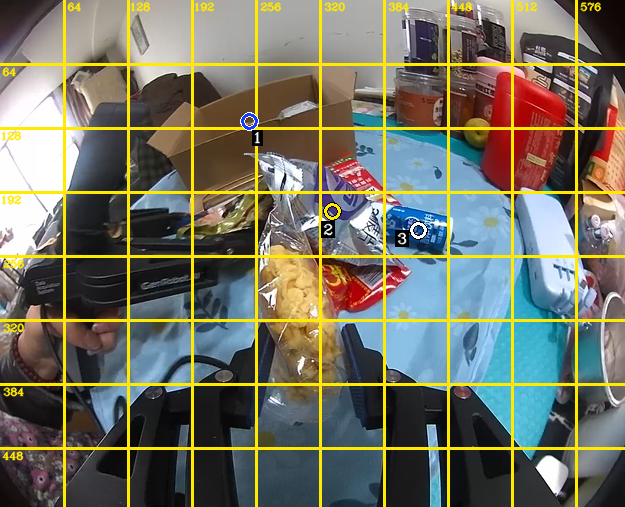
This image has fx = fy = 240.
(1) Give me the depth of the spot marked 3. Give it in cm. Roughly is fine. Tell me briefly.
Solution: The z-distance from the camera to the spot marked 3 is 18 cm.
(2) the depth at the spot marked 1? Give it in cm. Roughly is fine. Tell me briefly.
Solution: The camera sees the spot marked 1 at a depth of 42 cm.
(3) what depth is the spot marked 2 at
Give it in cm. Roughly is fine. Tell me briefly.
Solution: The spot marked 2 sits 15 cm from the camera.
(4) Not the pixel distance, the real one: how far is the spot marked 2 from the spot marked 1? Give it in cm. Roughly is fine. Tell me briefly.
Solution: A string stretched from the spot marked 2 to the spot marked 1 would measure 40 cm.
